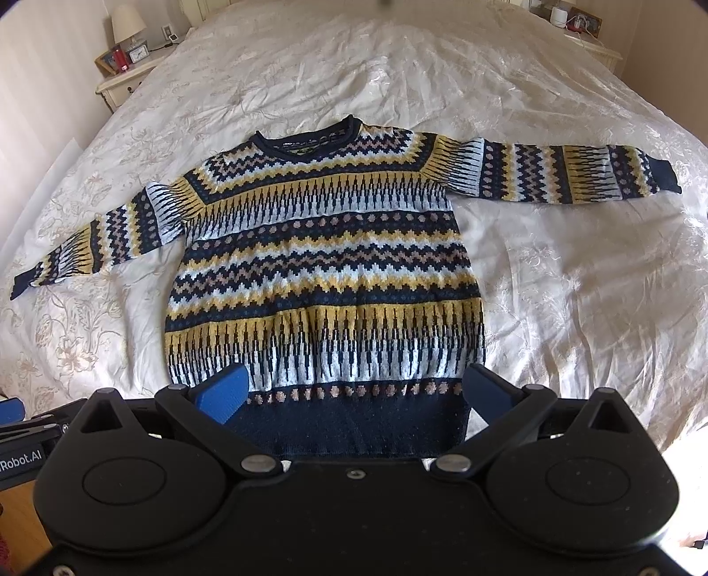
Please report the distance between the lens and point (x=553, y=305). A rough figure will do.
35 cm
Depth-wise, which is further back, point (x=368, y=219) or point (x=130, y=138)?
Point (x=130, y=138)
How much further away from here is point (x=402, y=105) than point (x=255, y=438)? A rough figure will do.
24 cm
